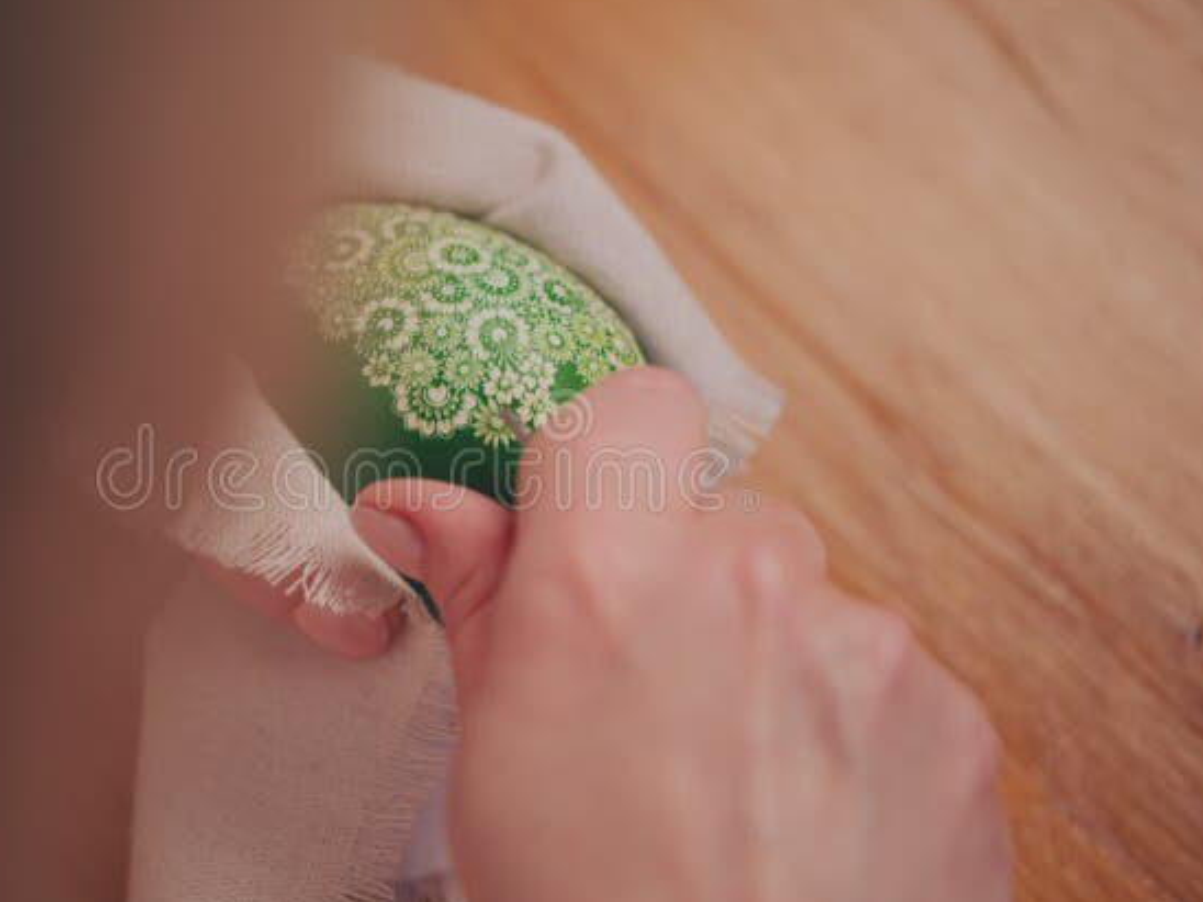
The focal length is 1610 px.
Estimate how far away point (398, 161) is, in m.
0.286
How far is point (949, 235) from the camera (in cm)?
34.8
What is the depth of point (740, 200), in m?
0.350
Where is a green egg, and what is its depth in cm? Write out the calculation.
Location: (437, 345)
Edges: (301, 336), (644, 358)
Apparent span = sqrt((644 - 301)^2 + (358 - 336)^2) = 344 px
Actual span: about 5.5 cm
Distance = focal length * actual span / apparent span = 1610 * 5.5 / 344 = 25.7 cm
